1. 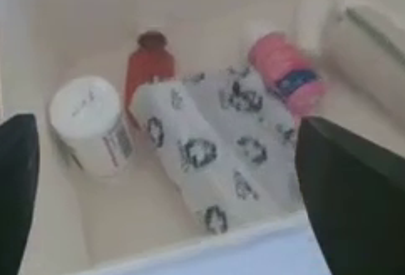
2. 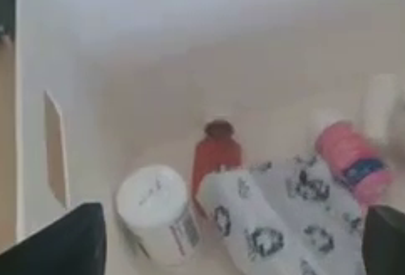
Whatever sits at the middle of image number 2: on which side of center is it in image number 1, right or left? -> Left
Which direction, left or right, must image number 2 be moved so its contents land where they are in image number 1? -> Left
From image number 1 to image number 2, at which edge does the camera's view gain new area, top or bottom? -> Top
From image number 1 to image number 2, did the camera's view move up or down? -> Up
